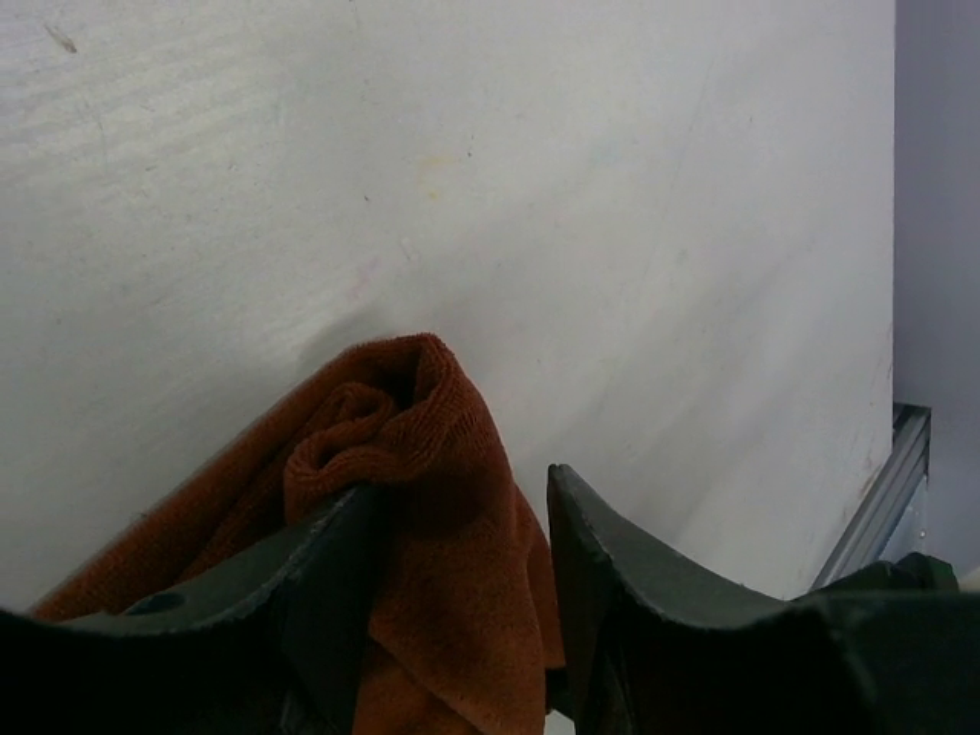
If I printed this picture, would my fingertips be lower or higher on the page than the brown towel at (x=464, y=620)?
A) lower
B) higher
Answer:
B
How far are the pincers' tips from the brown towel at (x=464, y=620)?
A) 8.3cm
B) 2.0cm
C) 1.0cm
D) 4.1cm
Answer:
D
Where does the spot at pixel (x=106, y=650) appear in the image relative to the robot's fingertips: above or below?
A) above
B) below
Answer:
B
